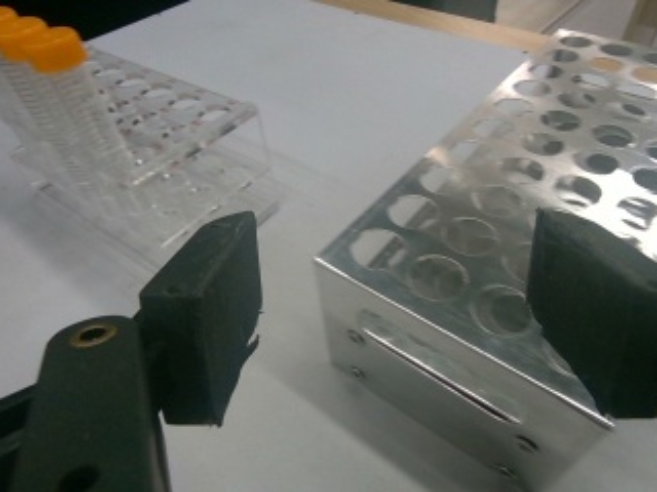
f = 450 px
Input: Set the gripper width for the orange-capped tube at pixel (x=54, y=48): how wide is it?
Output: 20 mm
